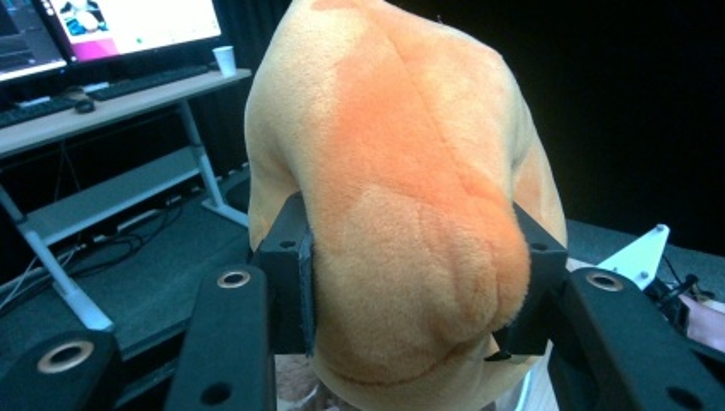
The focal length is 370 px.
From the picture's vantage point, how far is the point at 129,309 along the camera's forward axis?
4.797 feet

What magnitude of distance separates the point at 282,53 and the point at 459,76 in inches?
1.73

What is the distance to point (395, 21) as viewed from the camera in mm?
96

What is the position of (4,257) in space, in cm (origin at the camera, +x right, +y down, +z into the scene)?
(-147.9, 21.3, 152.3)

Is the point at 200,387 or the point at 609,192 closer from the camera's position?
the point at 200,387

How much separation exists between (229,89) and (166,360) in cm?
229.5

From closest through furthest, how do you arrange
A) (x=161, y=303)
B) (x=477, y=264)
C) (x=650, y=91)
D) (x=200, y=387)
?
(x=200, y=387) < (x=477, y=264) < (x=650, y=91) < (x=161, y=303)

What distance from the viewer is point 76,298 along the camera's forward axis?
4.877 feet

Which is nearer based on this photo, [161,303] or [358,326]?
[358,326]

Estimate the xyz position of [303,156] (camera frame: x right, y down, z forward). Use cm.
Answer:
(-1.4, -1.1, 8.6)

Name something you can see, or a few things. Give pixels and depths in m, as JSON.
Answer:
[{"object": "bright screen", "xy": [129, 26], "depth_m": 1.445}]

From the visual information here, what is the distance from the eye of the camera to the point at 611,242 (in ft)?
4.571

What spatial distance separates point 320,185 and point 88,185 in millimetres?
1945

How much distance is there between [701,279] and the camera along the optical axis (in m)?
1.174

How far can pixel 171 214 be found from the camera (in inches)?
80.31

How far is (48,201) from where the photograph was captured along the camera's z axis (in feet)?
4.984

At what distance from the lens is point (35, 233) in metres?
1.379

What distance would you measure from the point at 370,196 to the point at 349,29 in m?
0.044
